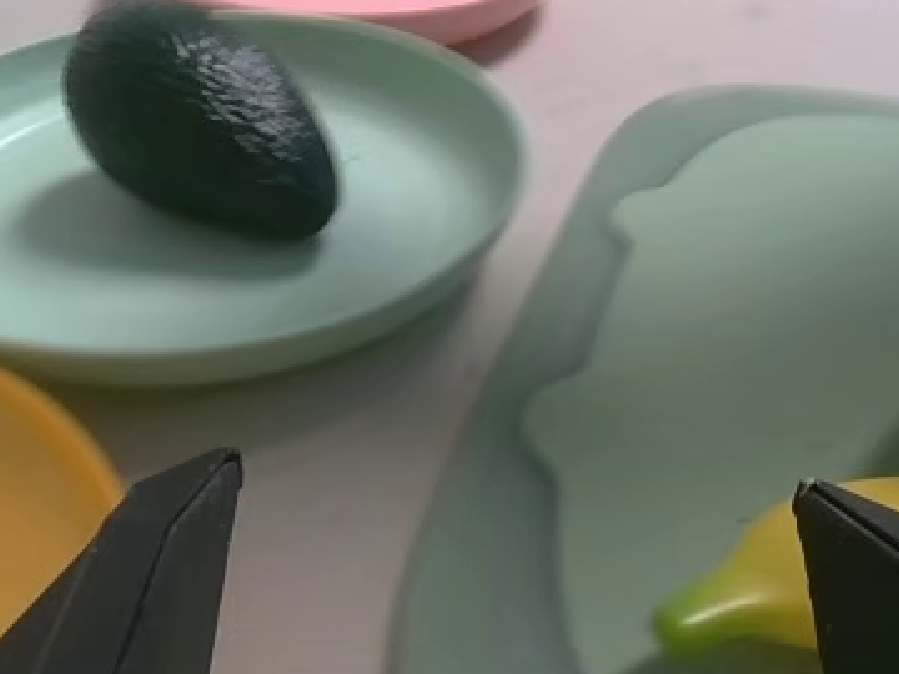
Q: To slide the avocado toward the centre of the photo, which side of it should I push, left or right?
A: Left.
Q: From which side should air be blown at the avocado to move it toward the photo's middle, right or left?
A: Left.
